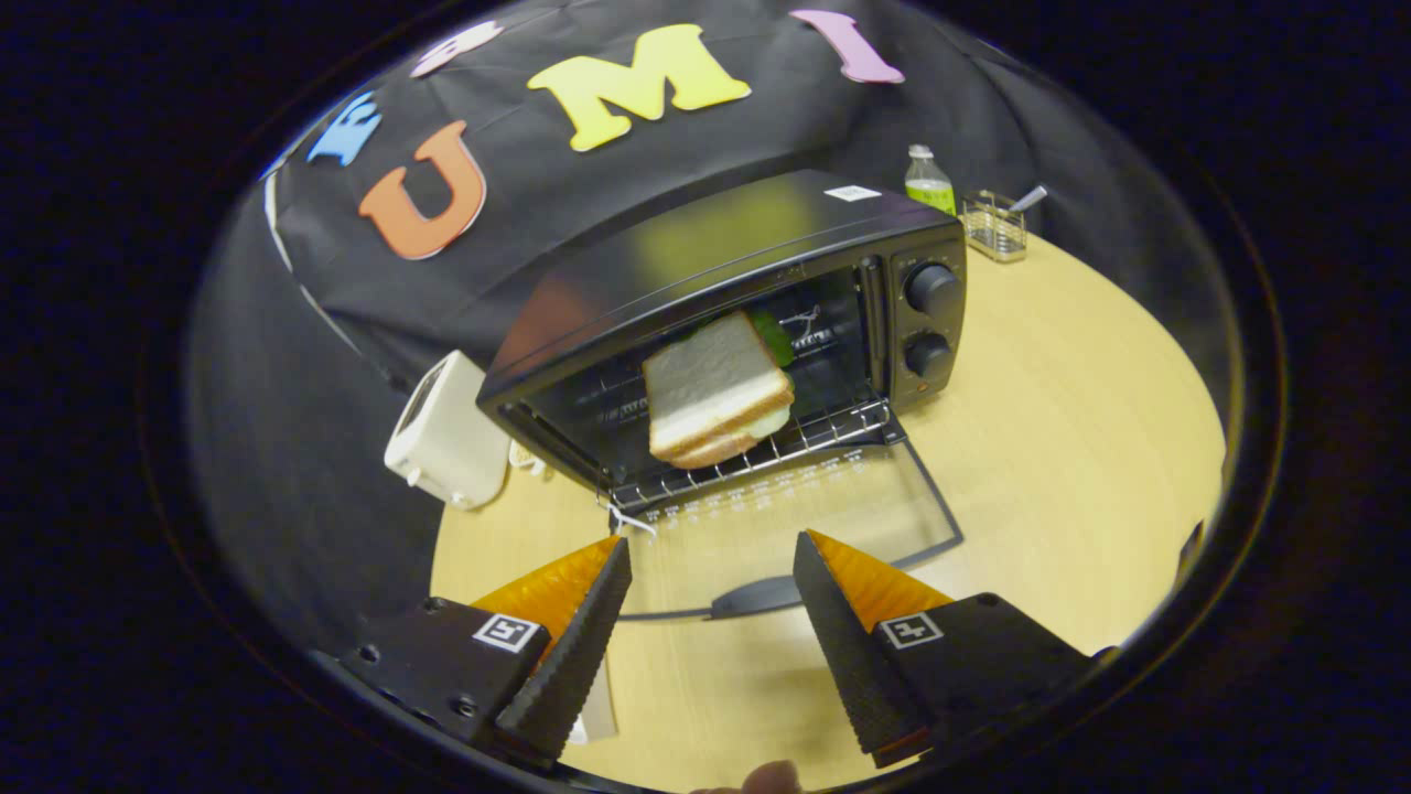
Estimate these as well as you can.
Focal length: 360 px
Question: Does the sandwich surpass 4.3 cm in width? (Y/N)
Answer: Y

Question: Is it the sandwich or the toaster oven that's farther from the camera?
Answer: I think the toaster oven.

Question: What's the camera's distance to the lowered door (centimetres)?
Answer: Roughly 27.0 cm.

